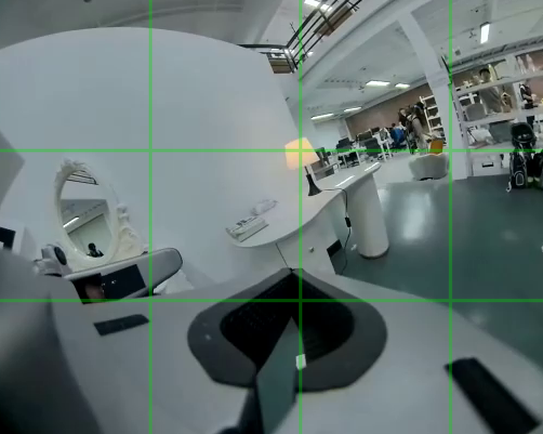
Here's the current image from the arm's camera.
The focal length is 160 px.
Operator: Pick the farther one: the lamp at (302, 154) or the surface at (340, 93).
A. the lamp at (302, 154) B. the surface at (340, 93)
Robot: B
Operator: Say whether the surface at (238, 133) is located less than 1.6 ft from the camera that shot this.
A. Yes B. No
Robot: B
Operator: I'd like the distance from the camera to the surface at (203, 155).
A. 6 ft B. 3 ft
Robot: B
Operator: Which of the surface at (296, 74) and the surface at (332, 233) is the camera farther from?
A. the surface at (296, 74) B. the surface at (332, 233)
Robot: A
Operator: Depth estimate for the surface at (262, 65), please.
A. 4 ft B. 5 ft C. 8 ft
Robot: A
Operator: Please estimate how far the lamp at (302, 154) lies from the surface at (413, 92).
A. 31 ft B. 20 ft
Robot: B
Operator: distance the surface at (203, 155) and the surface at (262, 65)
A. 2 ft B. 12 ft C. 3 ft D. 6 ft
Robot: C
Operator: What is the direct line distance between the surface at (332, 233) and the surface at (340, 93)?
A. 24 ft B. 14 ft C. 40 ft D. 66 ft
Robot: B
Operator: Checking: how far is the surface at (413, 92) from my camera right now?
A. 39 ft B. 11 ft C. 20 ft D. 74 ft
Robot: B
